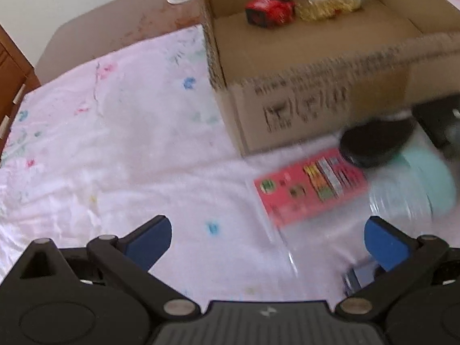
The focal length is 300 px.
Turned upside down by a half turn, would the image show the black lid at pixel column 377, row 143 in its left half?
Yes.
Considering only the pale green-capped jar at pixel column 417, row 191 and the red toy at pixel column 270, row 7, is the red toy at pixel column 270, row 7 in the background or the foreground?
The background.
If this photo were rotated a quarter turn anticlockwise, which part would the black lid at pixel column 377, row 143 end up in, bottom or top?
Top.
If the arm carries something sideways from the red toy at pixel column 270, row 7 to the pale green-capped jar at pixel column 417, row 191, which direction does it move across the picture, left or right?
Right.
